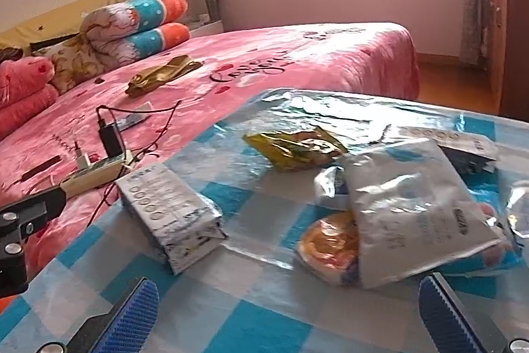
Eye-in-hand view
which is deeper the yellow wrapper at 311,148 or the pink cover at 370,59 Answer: pink cover
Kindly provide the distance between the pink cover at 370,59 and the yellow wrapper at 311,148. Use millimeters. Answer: 889
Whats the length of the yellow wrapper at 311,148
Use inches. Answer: 3.4
